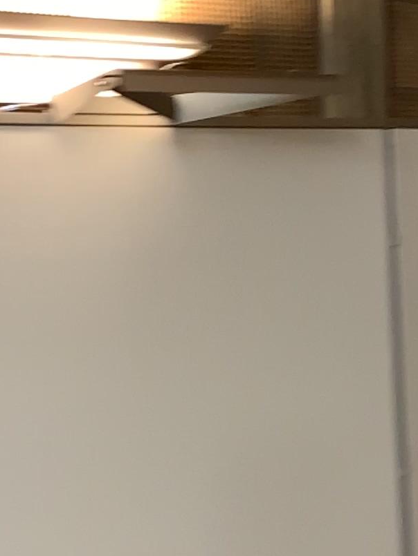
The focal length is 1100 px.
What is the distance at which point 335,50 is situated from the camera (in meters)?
3.04

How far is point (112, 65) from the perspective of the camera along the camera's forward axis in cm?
264

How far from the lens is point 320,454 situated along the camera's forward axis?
275cm

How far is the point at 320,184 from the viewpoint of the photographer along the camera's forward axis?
275cm

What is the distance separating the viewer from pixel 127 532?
98.5 inches

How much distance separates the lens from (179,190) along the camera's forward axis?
2561 millimetres

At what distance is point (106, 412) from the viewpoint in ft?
8.12

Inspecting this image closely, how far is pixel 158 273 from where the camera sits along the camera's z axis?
2.53m

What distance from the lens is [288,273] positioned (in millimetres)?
2705
